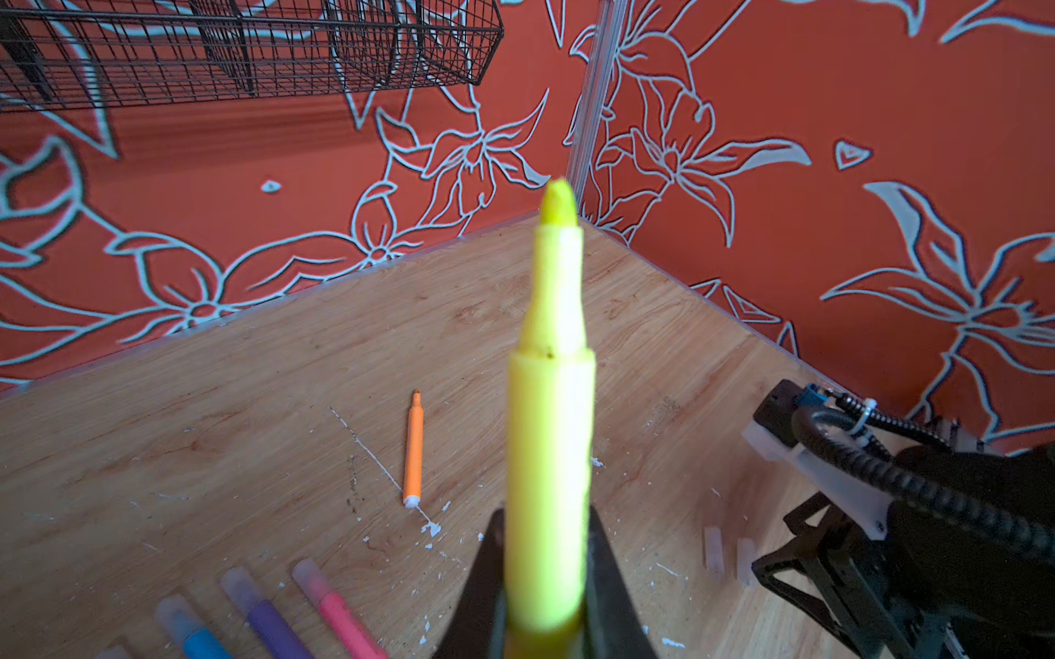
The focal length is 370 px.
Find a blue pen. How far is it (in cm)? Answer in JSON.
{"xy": [192, 631], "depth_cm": 26.3}
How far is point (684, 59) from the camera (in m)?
0.611
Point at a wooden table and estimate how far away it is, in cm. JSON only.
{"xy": [172, 428], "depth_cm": 36.8}
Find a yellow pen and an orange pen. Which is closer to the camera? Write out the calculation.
Yellow pen: pixel (548, 428), depth ~ 5.8 cm
Orange pen: pixel (412, 450), depth ~ 37.5 cm
Depths: 5.8 < 37.5
Closer to the camera: yellow pen
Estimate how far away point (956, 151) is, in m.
0.438
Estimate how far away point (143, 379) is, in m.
0.399
